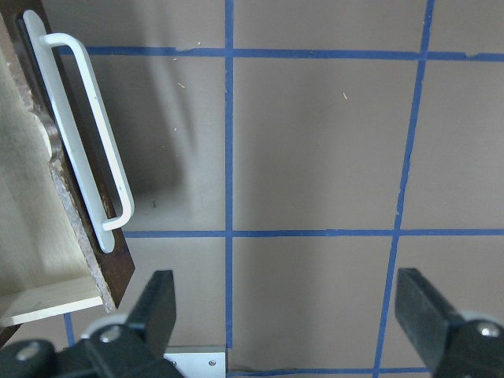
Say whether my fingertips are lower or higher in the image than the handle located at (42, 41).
lower
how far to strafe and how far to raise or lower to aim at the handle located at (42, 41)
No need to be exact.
7 inches left / 5 inches up
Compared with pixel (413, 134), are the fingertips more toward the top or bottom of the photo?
bottom
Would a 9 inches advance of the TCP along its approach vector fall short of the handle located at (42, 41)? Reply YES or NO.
NO
